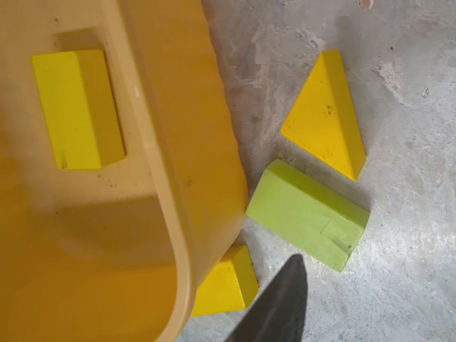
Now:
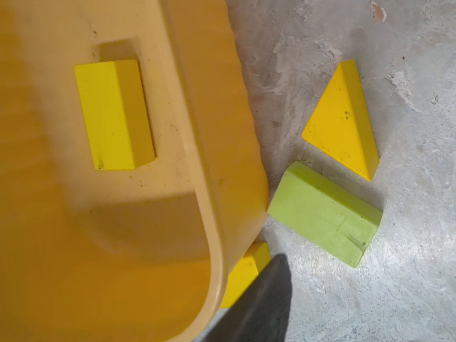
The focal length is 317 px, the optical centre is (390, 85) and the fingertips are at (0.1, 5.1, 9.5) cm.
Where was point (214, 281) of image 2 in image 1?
[181, 288]
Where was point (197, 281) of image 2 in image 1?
[168, 288]
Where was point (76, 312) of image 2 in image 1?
[39, 322]
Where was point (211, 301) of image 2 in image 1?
[180, 309]
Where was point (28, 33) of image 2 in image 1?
out of view
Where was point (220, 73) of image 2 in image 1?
[190, 64]
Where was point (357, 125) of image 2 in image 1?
[340, 121]
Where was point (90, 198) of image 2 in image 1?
[55, 199]
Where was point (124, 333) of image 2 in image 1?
out of view
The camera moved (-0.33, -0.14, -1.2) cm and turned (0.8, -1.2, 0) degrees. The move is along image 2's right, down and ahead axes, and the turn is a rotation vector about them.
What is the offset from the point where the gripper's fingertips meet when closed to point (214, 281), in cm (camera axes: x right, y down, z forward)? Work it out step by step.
In image 1: (181, 288)
Lens distortion: small
Without the rotation = (181, 288) rotated by (-0.8, 1.2, 0) degrees = (189, 291)
Shift in x = 189 - 214 = -25 px
Pixels from centre = 189 - 390 = -201 px
Depth = (focal length × move right - pixels from centre × move ahead) / shift = (317 × (-0.33) - (-201) × (-1.2)) / (-25) = (-104.61 - 241.2) / (-25) = -345.81 / (-25) = 13.8 cm
Right of the camera ≈ -7.7 cm
Down from the camera ≈ 7.9 cm
From the fingertips = (right, down, depth) - fingertips = (-7.7, 7.9, 13.8) - (0.1, 5.1, 9.5) = (-7.8, 2.8, 4.3) cm
Would the fingertips close on that exact spot? no
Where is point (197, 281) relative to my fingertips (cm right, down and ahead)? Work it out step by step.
In image 1: (168, 288)
Lens distortion: small
Without the rotation = (168, 288) rotated by (-0.8, 1.2, 0) degrees = (176, 291)
Shift in x = 176 - 197 = -21 px
Pixels from centre = 176 - 390 = -214 px
Depth = (focal length × move right - pixels from centre × move ahead) / shift = (317 × (-0.33) - (-214) × (-1.2)) / (-21) = (-104.61 - 256.8) / (-21) = -361.41 / (-21) = 17.2 cm
Right of the camera ≈ -10.4 cm
Down from the camera ≈ 9.9 cm
From the fingertips = (right, down, depth) - fingertips = (-10.4, 9.9, 17.2) - (0.1, 5.1, 9.5) = (-10.5, 4.8, 7.7) cm
Would the fingertips close on that exact spot? no
